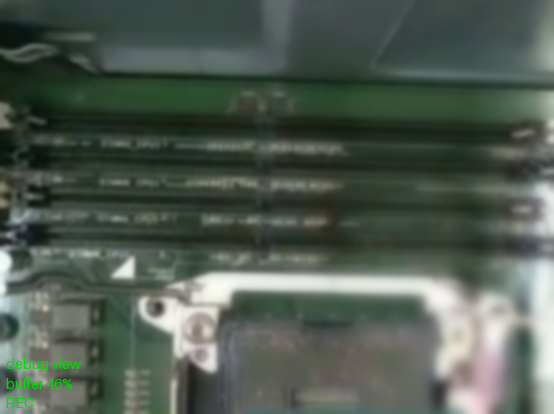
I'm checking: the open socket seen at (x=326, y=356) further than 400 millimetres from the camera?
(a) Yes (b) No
b
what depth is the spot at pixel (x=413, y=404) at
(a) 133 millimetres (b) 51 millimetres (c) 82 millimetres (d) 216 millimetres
d
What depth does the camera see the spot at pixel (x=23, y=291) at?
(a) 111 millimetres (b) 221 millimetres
b
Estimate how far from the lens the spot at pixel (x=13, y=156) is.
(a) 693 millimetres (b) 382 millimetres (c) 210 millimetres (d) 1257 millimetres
c
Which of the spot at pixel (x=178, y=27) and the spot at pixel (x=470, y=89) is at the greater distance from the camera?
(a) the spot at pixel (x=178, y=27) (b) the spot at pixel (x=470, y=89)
b
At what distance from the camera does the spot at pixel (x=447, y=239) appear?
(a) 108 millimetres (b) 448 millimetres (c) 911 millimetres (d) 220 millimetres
d
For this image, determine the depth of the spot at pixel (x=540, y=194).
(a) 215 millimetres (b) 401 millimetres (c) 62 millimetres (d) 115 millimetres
a
